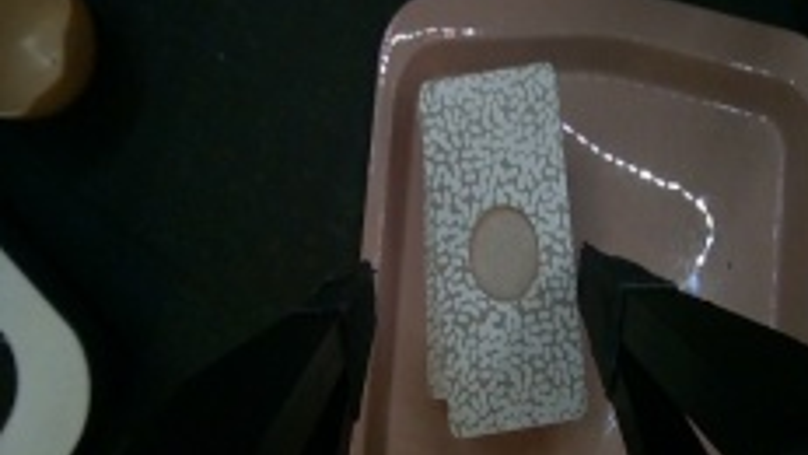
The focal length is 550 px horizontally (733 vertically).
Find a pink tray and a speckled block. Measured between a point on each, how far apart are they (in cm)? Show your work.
Pink tray: at (750, 225), depth ≈ 19.2 cm
Speckled block: at (498, 208), depth ≈ 15.7 cm
Gap across the image ≈ 9.2 cm
Depth gap = 19.2 - 15.7 = 3.5 cm
Distance = √(gap across the image² + depth gap²) = √(9.2² + 3.5²) = 9.8 cm
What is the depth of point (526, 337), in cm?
15.5
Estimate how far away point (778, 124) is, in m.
0.190
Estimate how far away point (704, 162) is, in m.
0.195
